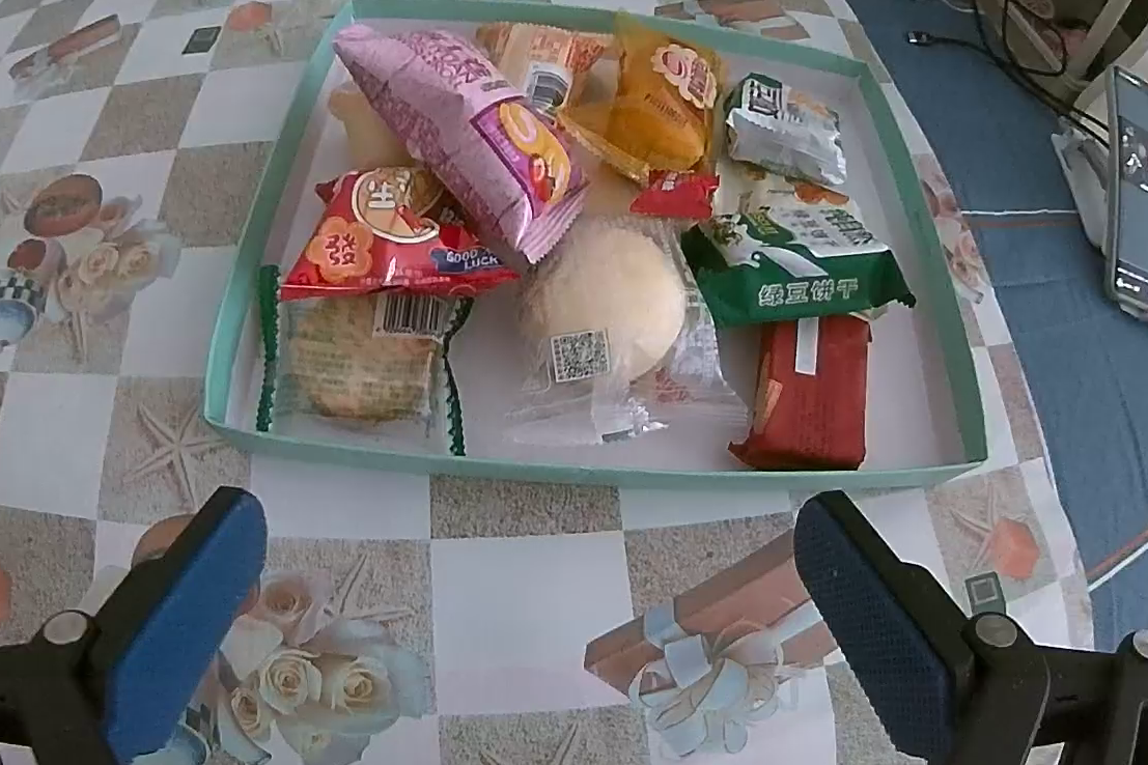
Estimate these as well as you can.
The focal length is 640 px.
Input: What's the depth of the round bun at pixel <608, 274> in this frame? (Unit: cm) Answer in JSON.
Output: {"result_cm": 21}
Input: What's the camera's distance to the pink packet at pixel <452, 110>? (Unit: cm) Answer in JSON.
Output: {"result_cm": 21}
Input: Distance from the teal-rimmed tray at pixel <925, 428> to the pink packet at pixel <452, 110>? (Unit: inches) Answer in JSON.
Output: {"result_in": 9}
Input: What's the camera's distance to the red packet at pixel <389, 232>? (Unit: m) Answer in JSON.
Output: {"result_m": 0.20}
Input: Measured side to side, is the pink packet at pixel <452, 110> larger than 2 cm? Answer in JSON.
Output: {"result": true}
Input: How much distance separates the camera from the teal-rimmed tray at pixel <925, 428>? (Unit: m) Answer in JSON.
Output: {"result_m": 0.23}
